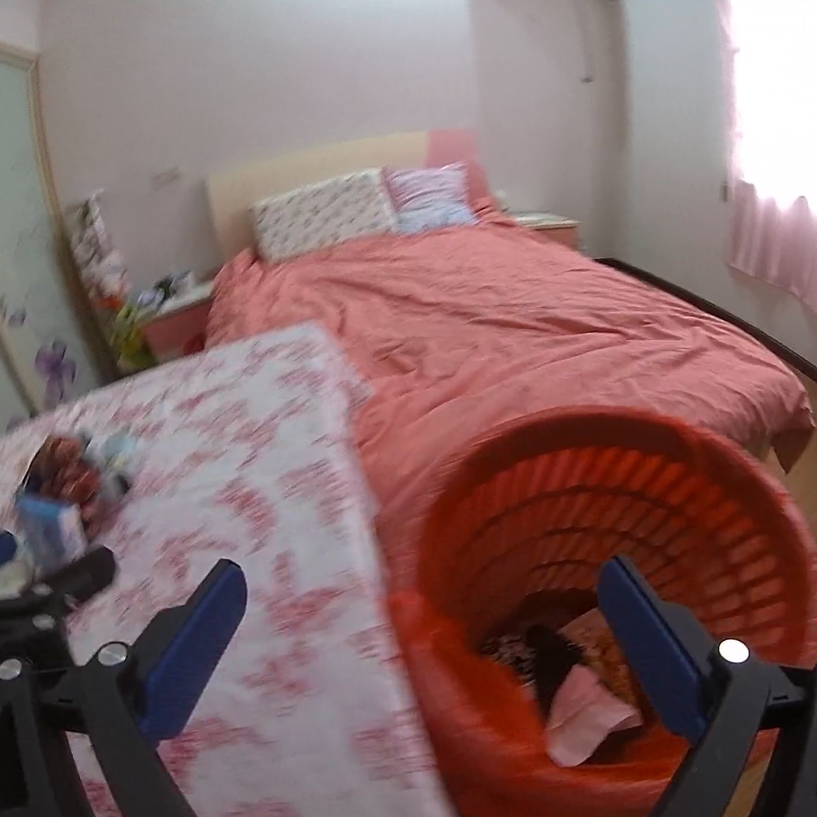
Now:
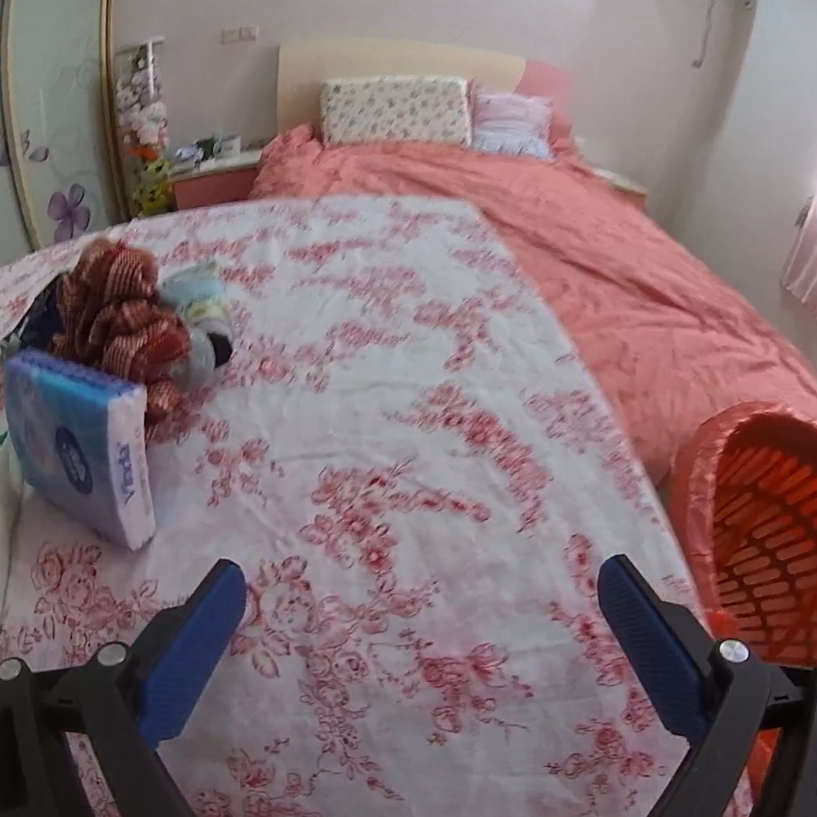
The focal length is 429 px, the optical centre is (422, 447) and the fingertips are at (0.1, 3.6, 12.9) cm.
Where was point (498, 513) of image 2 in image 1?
[243, 545]
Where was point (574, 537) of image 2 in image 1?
[279, 554]
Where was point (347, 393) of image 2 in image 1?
[185, 493]
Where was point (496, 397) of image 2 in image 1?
[263, 477]
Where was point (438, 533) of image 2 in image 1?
[208, 560]
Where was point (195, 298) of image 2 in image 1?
[113, 454]
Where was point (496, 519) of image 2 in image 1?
[240, 548]
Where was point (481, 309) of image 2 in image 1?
[276, 419]
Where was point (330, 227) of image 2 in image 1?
[205, 379]
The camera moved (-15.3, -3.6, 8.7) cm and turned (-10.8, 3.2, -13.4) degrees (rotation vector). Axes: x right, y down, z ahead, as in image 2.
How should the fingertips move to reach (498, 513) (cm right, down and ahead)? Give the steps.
In image 1: (243, 545)
Lens distortion: too large to triangulate
Depth ≈ 14.5 cm
Right of the camera = (x − centre x) × depth / focal length = (498 − 422) × 14.5 / 429 = 2.6 cm
Down from the camera = (y − centre y) × depth / focal length = (513 − 447) × 14.5 / 429 = 2.2 cm
Offset = (right, down, depth) − fingertips = (2.6, 2.2, 14.5) − (0.1, 3.6, 12.9) = (2.5, -1.4, 1.6) cm
Between the fingers? no
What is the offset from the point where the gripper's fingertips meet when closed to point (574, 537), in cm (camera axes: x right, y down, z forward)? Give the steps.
In image 1: (279, 554)
Lens distortion: small
Without the rotation = (279, 554) rotated by (10.8, -3.2, 13.4) degrees = (244, 435)
Disparity in x = 244 − 574 = -330 px
Pixels from centre = 244 − 422 = -178 px
Depth = (focal length × move right − pixels from centre × move ahead) / disparity = (429 × (-15.3) − (-178) × 8.7) / (-330) = (-6563.7 − (-1548.6)) / (-330) = -5015.1 / (-330) = 15.2 cm
Right of the camera ≈ 5.7 cm
Down from the camera ≈ 3.4 cm
Offset = (right, down, depth) − fingertips = (5.7, 3.4, 15.2) − (0.1, 3.6, 12.9) = (5.6, -0.2, 2.3) cm
Between the fingers? no
